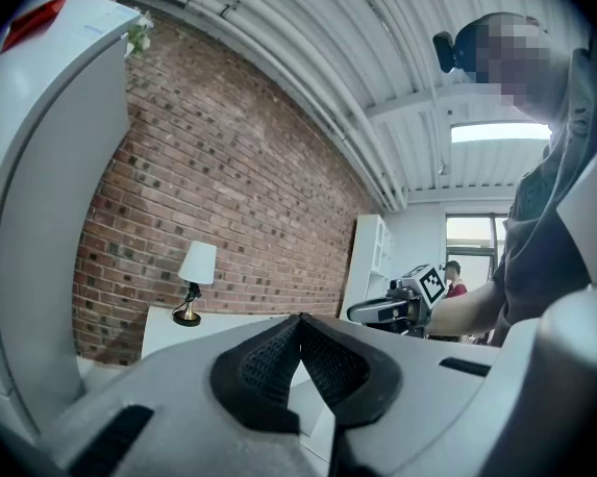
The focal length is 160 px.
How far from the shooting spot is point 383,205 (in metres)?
2.760

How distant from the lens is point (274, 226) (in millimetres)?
1095

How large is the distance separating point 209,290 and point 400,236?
296.9 cm

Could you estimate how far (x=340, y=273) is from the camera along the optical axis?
1.765m

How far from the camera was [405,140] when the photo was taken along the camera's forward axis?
1610 mm

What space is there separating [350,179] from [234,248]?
166.4 centimetres

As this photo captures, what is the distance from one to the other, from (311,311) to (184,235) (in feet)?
4.041

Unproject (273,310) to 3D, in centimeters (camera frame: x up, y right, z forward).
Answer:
(-54.1, -18.4, 110.6)

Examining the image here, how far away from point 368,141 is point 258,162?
1.293 metres

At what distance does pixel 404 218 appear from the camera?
2619mm

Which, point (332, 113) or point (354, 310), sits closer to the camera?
point (354, 310)

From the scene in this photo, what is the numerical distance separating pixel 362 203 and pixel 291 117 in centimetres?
150.7

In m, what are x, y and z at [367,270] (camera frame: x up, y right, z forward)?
(-0.347, 0.749, 1.630)

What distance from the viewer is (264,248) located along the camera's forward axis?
1039 millimetres

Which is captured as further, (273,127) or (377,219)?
(377,219)

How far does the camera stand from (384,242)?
77.11 inches

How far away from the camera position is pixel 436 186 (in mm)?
2238

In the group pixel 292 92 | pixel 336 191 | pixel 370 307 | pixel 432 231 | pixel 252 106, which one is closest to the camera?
pixel 370 307

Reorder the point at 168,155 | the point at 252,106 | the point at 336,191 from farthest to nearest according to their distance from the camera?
the point at 336,191, the point at 252,106, the point at 168,155

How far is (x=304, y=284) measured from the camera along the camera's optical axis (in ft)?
4.407

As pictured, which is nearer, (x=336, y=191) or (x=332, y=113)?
(x=332, y=113)

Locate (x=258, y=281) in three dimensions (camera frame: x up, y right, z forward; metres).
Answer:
(-0.291, -0.264, 1.015)

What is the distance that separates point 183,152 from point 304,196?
92.9 centimetres
